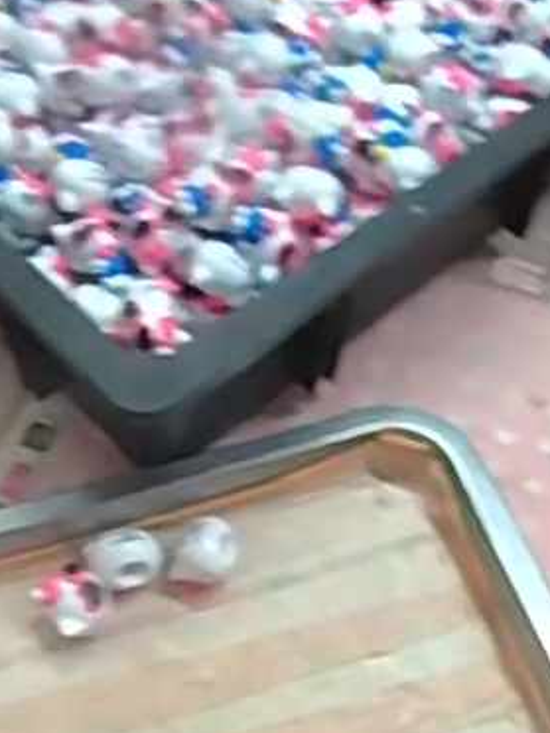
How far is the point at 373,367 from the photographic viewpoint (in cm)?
50.8

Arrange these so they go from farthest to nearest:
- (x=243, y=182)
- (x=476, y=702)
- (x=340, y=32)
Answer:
(x=340, y=32) > (x=243, y=182) > (x=476, y=702)

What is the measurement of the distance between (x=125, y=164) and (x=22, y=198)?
0.043 metres

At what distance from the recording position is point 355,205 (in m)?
0.497

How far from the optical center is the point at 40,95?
51.6 centimetres

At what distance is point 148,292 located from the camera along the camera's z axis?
464 millimetres

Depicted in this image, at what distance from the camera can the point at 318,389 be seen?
49.7 cm

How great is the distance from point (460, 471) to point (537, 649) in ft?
0.249

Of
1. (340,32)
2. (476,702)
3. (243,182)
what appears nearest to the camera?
(476,702)

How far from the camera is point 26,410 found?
0.498m

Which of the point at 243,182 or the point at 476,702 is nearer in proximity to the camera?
the point at 476,702

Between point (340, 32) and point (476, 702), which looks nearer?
point (476, 702)

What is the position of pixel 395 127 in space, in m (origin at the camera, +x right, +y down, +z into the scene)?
(0.048, -0.095, 0.490)

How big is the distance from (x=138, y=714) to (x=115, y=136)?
0.225 meters

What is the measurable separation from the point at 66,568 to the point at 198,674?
6.2 centimetres

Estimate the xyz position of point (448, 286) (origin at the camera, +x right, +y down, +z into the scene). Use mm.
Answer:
(77, -35, 541)

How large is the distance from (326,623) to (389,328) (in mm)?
138

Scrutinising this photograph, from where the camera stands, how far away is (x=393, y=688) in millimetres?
432

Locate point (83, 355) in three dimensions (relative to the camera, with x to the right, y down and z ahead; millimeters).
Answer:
(-64, -3, 404)

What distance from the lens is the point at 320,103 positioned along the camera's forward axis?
19.92 inches

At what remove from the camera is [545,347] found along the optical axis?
0.525 metres

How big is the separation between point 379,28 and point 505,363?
15.7 cm
